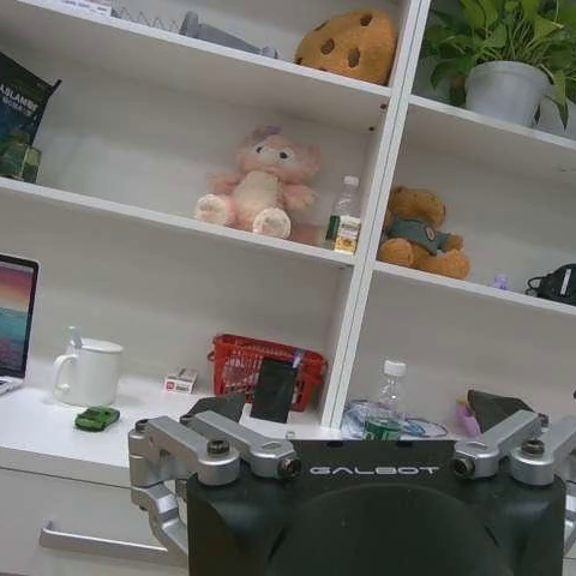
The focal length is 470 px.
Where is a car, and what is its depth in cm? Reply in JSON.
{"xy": [97, 419], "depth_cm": 66.4}
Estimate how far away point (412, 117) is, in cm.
101.8
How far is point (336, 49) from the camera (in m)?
1.031
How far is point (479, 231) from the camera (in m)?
1.224
